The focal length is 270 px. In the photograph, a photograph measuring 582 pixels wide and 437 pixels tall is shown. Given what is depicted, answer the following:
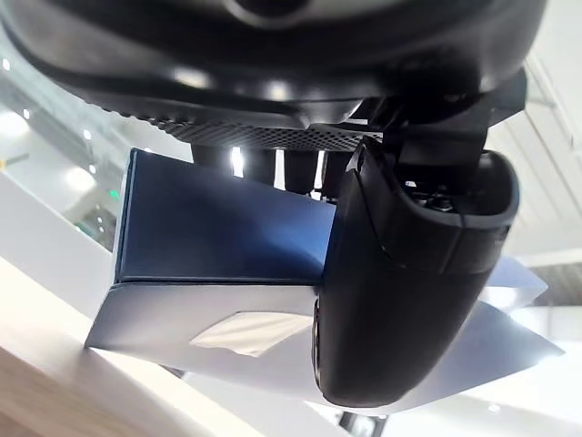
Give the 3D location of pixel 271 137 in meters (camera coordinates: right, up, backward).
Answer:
(-0.011, 0.033, -0.096)

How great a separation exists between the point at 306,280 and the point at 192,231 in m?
0.044

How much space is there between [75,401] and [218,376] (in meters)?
0.074

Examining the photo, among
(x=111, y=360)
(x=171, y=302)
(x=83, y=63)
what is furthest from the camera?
(x=111, y=360)

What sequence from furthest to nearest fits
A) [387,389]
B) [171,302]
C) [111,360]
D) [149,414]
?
[111,360] → [149,414] → [171,302] → [387,389]

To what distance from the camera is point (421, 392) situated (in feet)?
0.661

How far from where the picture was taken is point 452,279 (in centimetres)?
5.1

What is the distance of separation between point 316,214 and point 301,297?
0.035 metres

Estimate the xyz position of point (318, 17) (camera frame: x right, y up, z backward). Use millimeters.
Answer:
(2, 30, -38)

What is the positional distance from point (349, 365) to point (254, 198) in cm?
7.0

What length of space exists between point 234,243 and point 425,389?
0.619 ft

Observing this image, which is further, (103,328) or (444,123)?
(103,328)

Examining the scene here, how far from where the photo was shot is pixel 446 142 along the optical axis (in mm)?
52

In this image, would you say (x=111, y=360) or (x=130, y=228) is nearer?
(x=130, y=228)

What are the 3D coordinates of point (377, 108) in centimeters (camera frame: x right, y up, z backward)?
(1.5, 2.5, -5.6)

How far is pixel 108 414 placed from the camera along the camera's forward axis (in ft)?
0.394

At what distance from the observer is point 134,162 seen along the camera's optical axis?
0.103m

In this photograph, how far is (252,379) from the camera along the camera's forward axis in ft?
0.569

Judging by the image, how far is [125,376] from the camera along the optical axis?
0.178 metres

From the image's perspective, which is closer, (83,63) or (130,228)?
(83,63)

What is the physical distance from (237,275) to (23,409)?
10.5cm

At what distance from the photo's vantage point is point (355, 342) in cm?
6.5

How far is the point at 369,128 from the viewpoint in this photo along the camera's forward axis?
0.092m
